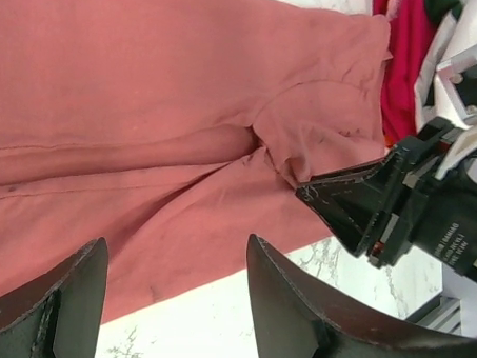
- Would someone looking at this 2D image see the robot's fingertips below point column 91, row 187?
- yes
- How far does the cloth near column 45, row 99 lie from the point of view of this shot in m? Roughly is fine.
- 0.26 m
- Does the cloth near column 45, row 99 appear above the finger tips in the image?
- yes
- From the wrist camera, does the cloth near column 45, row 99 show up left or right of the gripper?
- left
